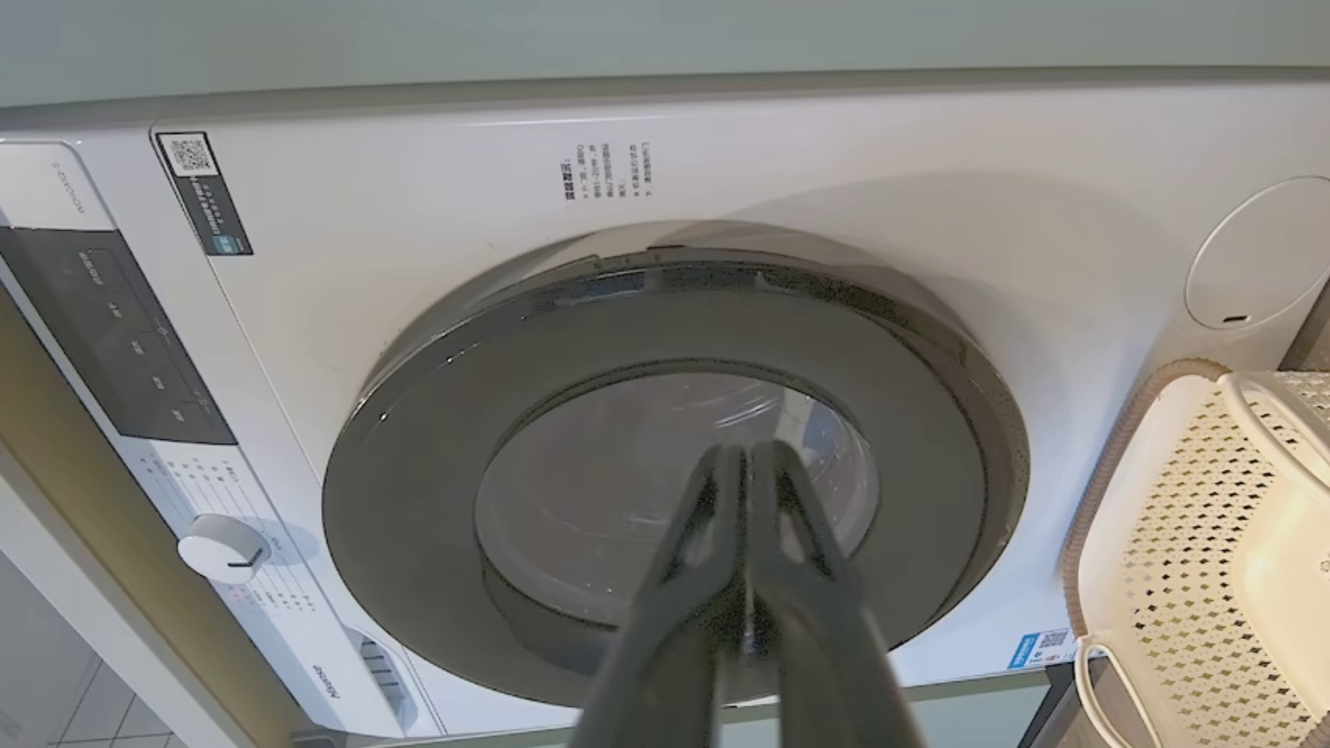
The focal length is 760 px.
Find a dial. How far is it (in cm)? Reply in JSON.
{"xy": [220, 545], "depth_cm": 48.2}
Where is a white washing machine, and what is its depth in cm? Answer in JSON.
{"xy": [416, 311], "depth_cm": 39.9}
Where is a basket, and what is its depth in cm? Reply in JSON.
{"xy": [1316, 566], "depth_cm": 54.2}
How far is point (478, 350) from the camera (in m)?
0.372
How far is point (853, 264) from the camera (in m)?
0.424
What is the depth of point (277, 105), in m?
0.328
